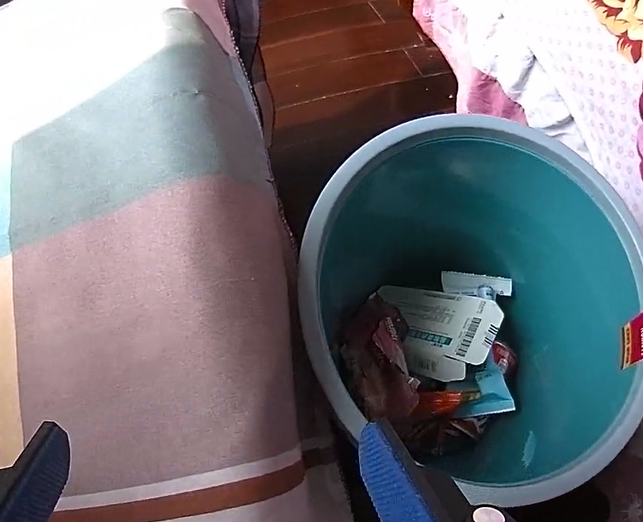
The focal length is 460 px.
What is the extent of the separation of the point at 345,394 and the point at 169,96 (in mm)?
186

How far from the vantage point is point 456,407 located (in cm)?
37.9

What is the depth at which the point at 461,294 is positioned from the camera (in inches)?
15.21

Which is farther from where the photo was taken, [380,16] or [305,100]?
[380,16]

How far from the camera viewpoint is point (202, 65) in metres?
0.25

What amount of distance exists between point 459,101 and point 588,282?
374 millimetres

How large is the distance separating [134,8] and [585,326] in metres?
0.41

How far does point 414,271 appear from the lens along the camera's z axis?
0.42 metres

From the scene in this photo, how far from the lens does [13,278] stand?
198mm

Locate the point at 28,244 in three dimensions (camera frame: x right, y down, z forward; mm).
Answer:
(-151, -12, 205)

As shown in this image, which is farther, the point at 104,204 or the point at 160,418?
the point at 104,204

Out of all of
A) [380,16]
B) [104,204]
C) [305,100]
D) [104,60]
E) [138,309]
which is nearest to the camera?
[138,309]

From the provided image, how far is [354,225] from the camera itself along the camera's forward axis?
0.993ft

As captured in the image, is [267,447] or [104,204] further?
[104,204]

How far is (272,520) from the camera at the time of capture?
15.5 cm

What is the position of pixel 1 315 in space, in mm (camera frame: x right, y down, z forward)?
(-160, 25, 190)

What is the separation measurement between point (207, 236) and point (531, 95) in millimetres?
415

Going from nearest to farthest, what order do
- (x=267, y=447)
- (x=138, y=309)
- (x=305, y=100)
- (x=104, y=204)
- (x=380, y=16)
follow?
1. (x=267, y=447)
2. (x=138, y=309)
3. (x=104, y=204)
4. (x=305, y=100)
5. (x=380, y=16)

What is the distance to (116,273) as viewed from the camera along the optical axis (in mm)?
197

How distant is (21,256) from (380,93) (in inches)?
31.36

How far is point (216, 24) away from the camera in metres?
0.32

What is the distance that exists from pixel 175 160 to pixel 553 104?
381 mm

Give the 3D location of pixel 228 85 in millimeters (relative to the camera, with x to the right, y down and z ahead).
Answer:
(-55, -115, 278)
